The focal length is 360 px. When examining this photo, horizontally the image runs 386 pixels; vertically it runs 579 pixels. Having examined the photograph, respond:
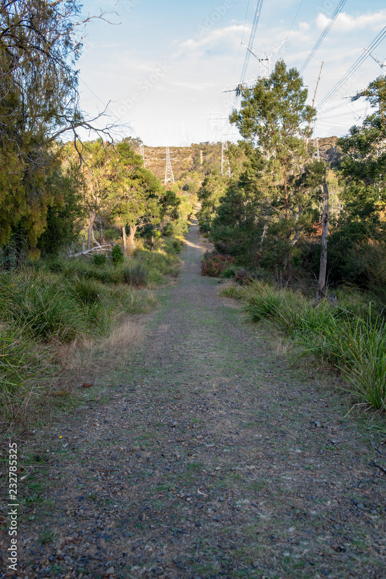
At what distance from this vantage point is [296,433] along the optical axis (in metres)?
3.68

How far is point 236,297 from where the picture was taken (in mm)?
13344

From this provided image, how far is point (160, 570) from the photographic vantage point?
201 centimetres

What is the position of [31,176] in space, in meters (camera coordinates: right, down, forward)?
(-3.75, -2.62, 8.35)

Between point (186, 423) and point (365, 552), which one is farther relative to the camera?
point (186, 423)

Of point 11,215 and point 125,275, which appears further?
point 125,275

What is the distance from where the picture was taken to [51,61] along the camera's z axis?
779cm

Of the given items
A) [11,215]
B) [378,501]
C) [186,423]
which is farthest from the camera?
[11,215]

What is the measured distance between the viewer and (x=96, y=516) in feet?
8.07

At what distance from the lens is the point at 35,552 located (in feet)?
6.96

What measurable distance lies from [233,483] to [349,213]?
17.0 metres

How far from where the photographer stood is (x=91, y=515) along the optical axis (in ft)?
8.10

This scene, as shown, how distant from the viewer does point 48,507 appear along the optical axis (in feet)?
8.28

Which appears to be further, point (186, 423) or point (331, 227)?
point (331, 227)

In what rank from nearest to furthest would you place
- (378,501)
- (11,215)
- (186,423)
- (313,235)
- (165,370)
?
(378,501) → (186,423) → (165,370) → (11,215) → (313,235)

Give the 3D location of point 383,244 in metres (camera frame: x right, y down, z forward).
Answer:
(6.52, -1.55, 12.27)

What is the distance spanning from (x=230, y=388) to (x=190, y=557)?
2897 millimetres

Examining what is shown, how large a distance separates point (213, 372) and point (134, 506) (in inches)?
124

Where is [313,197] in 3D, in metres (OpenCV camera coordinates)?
(4.98, -3.82, 14.86)

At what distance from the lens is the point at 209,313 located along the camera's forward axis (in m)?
10.8

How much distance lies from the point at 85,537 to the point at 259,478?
1360mm

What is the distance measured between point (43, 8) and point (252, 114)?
36.1 feet

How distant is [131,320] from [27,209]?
368 cm
